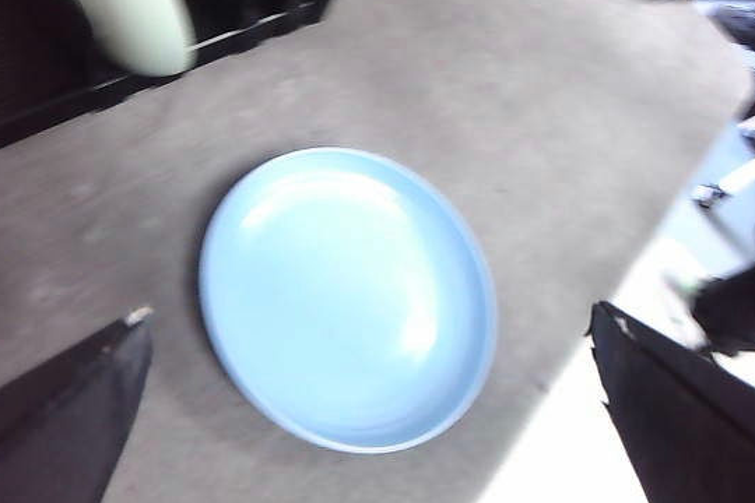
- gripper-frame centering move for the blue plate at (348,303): 17 mm left and 158 mm down
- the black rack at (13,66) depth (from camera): 404 mm
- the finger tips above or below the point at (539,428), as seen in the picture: above
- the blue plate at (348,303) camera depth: 421 mm
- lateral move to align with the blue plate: 17 mm left
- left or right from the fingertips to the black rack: left
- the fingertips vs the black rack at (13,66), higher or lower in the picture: lower
